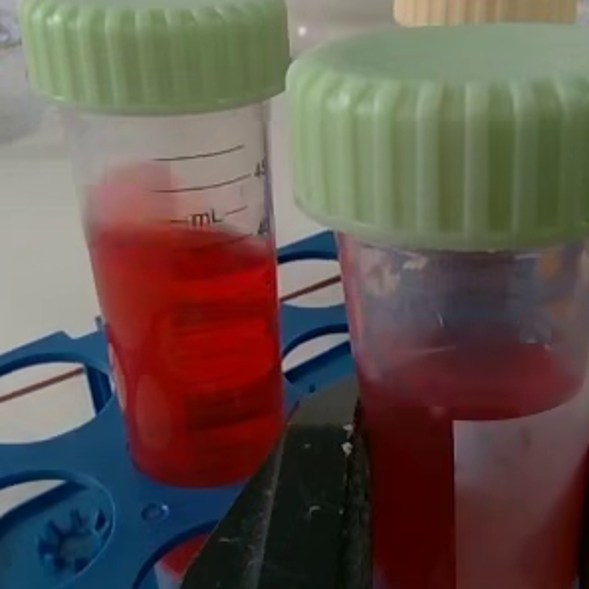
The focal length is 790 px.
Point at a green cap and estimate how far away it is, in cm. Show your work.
Pixel: (139, 44)
Edges: (24, 43), (286, 43)
Apparent size = 286 - 24 = 262 px
Actual size ≈ 3.5 cm
Distance = focal length × actual size / apparent size = 790 × 3.5 / 262 = 10.6 cm
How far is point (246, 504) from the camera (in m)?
0.072
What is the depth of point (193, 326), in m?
0.128
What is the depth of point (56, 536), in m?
0.152
